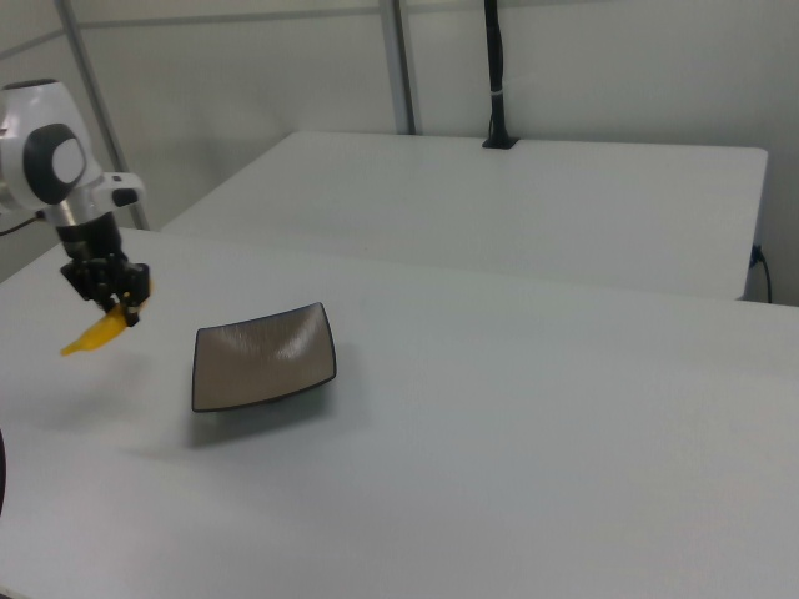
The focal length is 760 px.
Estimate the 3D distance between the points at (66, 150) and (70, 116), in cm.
6.8
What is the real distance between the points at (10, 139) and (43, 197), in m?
0.072
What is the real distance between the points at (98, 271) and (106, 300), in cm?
5.8
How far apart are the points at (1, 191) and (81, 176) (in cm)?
12.1
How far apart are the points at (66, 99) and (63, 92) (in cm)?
0.8
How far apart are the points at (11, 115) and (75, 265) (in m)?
0.251
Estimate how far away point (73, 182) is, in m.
0.903
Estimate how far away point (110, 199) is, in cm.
99.9
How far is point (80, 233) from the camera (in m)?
1.000
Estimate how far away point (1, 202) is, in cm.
87.3
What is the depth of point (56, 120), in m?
0.915
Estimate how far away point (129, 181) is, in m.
1.016
